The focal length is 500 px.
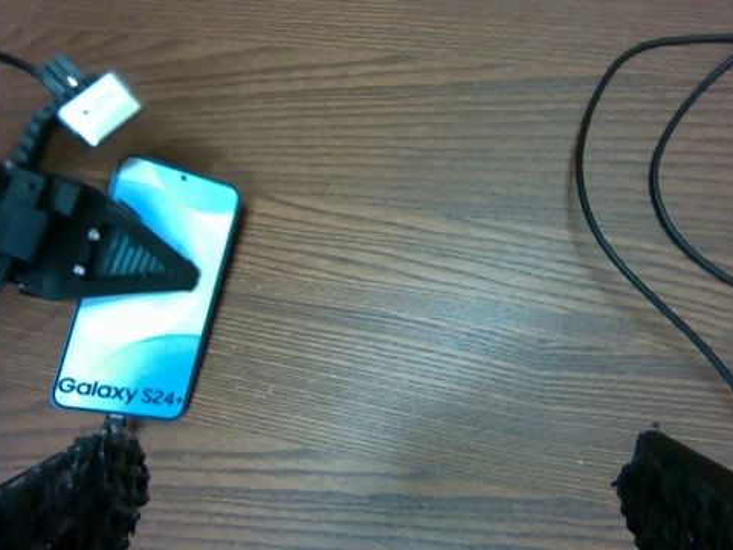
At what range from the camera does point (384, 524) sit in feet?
0.97

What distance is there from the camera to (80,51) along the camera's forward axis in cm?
41.1

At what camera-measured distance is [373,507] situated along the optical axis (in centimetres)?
30.0

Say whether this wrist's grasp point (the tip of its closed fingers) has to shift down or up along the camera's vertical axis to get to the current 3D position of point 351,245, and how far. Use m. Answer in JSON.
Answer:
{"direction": "up", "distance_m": 0.055}

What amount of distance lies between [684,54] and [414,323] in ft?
0.87

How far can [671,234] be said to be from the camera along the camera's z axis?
30.2 cm

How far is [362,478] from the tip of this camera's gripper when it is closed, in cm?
22.8

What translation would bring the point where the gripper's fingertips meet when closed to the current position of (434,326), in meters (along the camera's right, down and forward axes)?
(0.039, -0.002, 0.222)

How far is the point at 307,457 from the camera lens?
0.31 metres

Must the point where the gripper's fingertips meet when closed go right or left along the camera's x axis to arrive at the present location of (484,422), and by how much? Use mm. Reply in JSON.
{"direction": "right", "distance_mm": 68}

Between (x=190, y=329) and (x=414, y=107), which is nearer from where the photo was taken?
(x=190, y=329)

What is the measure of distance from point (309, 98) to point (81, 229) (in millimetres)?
180

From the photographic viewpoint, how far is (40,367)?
0.35 meters

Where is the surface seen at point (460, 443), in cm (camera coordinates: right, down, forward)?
(5.7, 10.3, 29.9)

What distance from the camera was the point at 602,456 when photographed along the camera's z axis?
285mm

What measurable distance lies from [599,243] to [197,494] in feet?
0.97

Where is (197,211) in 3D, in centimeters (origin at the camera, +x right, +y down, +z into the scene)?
(-11.0, -4.2, 33.1)

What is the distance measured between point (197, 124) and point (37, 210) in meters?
0.15

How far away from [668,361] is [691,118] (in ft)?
0.54

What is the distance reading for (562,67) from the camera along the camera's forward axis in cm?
34.0

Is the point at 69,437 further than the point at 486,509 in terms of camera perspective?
Yes

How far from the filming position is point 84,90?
27.2 cm

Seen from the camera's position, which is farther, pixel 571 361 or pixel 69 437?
pixel 69 437

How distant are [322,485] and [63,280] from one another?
18.9 cm

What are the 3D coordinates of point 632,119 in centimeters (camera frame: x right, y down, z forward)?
(18.0, -10.5, 32.4)
